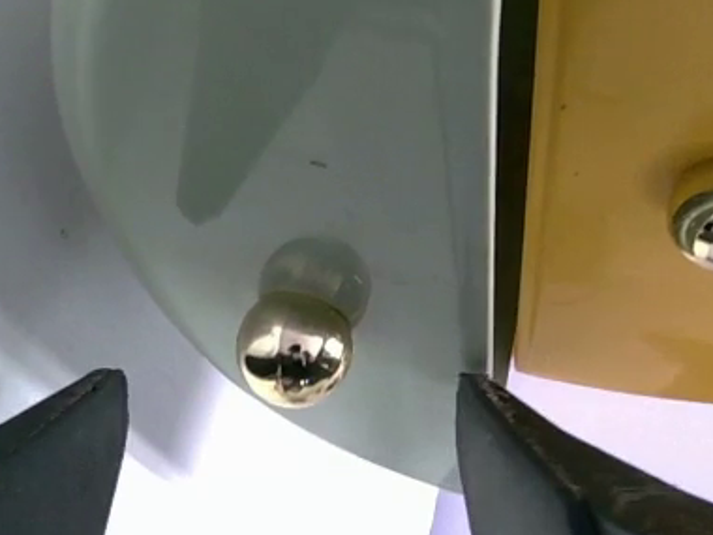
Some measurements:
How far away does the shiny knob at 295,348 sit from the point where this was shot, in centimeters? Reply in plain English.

Around 13.5 centimeters.

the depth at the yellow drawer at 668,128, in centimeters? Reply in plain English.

14.4 centimeters from the camera.

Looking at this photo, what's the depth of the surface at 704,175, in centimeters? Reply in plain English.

Around 14.6 centimeters.

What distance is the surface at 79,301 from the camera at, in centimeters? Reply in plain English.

17.6 centimeters or so.

